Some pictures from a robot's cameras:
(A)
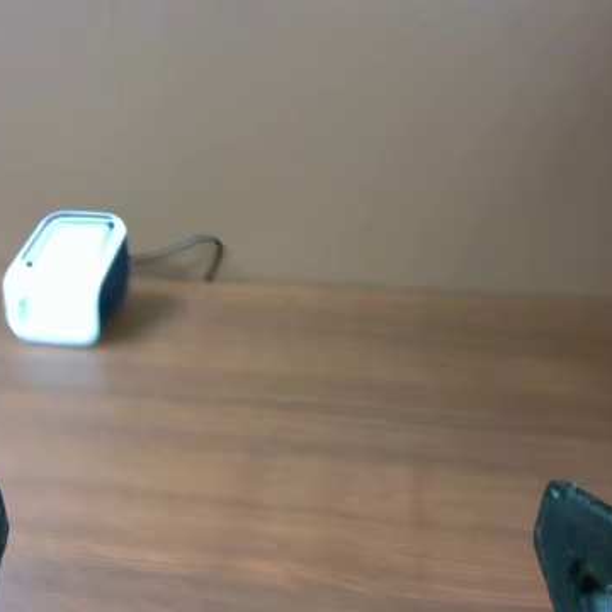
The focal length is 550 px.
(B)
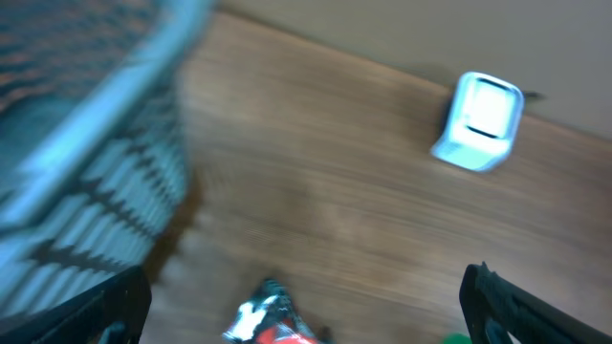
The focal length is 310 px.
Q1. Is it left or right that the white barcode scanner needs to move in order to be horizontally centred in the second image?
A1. Left.

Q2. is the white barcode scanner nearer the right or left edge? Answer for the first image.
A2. Left.

